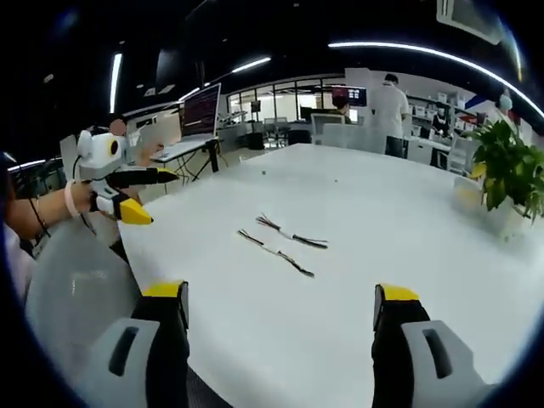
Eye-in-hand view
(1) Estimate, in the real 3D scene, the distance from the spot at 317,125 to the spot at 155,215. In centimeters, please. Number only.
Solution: 229.8
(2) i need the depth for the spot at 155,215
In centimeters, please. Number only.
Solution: 45.5
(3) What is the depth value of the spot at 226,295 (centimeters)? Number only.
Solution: 23.0
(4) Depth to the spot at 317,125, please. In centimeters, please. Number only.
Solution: 222.4
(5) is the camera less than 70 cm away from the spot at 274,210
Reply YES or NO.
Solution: YES
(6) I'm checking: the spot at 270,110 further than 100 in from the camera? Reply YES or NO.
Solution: YES
